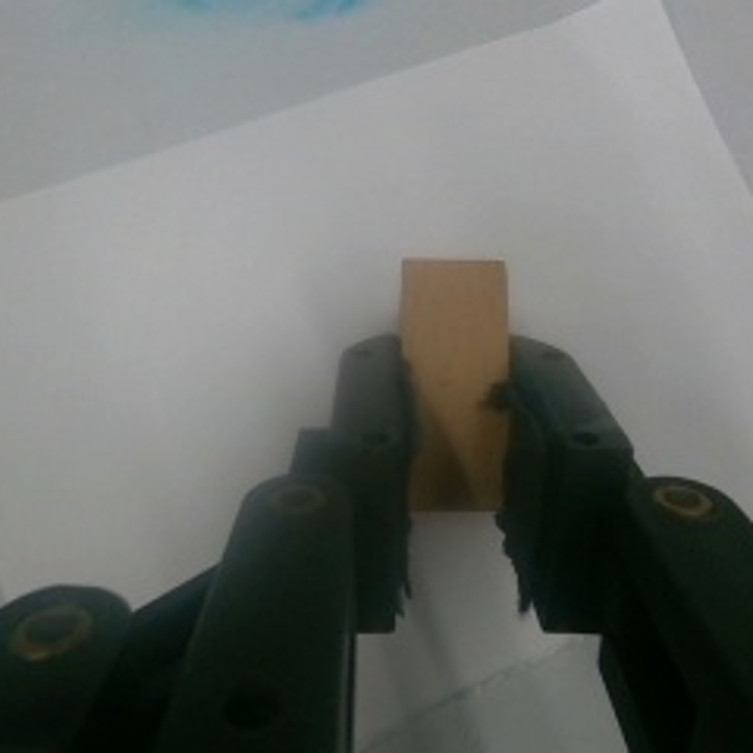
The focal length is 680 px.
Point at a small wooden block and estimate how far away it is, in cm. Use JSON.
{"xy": [453, 368], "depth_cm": 9.3}
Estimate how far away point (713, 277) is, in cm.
12.3
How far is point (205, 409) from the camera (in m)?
0.11
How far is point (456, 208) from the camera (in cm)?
12.3
